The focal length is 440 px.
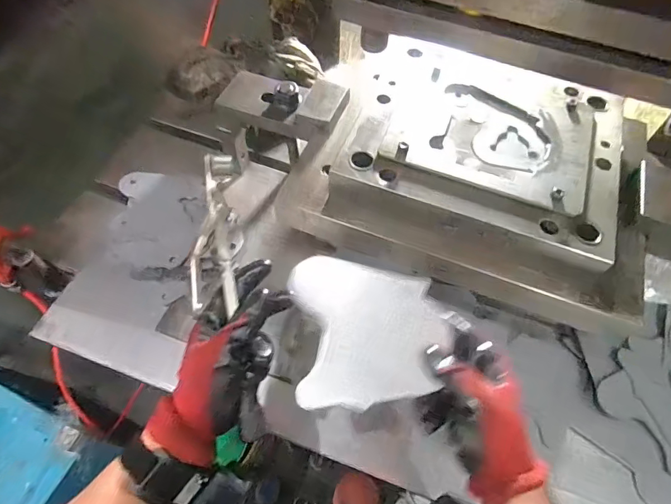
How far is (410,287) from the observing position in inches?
15.84

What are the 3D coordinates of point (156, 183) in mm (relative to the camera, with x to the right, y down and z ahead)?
(-270, -104, 668)

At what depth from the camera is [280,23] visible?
887 mm

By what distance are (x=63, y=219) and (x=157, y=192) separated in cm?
18.2

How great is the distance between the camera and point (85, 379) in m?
1.332

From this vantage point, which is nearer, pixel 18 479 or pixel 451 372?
pixel 451 372

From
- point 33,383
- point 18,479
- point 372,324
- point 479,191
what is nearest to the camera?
point 372,324

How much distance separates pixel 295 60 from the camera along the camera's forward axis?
755mm

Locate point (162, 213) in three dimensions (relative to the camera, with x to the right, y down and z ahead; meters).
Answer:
(-0.250, -0.056, 0.640)

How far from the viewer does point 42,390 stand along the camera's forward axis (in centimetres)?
155.7

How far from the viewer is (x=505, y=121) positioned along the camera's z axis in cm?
54.7

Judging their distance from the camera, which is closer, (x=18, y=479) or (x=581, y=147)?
(x=581, y=147)

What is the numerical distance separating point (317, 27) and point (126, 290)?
637 millimetres

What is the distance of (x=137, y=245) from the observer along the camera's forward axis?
61.6cm

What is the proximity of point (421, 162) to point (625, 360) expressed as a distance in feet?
1.248

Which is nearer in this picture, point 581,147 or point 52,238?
point 581,147

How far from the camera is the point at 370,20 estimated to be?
2.833 ft

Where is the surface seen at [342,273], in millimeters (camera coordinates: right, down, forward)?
(7, 20, 412)

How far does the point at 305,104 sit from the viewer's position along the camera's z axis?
0.592m

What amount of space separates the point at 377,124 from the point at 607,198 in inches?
11.06

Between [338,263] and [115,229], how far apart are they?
14.86 inches

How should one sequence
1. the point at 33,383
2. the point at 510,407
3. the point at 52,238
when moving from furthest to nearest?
the point at 33,383, the point at 52,238, the point at 510,407

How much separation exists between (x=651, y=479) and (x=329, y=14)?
3.014 ft
